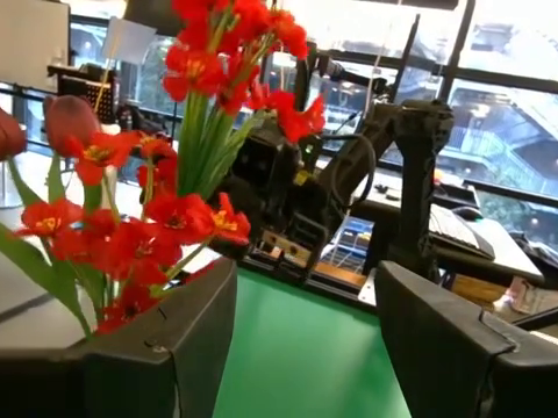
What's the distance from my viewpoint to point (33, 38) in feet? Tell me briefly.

Looks like 11.0 feet.

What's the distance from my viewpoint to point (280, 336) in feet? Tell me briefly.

Looks like 1.9 feet.

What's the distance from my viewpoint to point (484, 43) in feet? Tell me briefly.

Looks like 9.7 feet.

